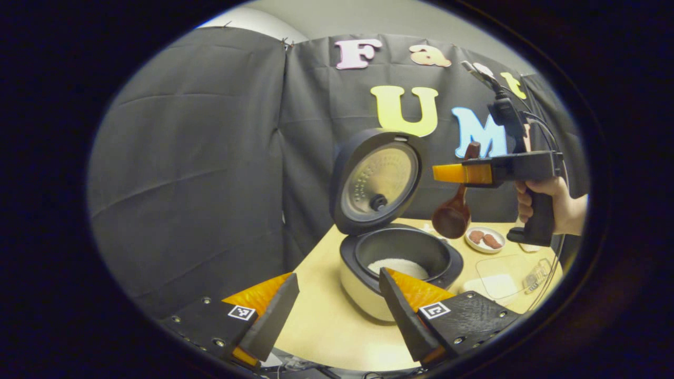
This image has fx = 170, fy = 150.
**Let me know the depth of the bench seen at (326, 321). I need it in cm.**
About 28.8 cm

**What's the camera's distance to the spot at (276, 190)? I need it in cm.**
About 89.1 cm

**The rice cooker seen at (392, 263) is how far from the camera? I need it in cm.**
About 41.7 cm

